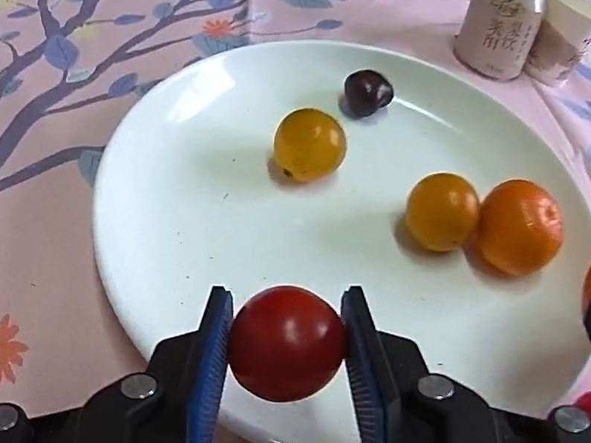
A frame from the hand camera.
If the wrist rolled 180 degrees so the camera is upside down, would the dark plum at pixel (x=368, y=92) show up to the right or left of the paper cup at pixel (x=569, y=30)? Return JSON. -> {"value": "right"}
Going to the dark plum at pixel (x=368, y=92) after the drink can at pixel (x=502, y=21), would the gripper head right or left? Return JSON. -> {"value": "left"}
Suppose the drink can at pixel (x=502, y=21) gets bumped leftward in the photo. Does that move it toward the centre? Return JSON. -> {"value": "yes"}
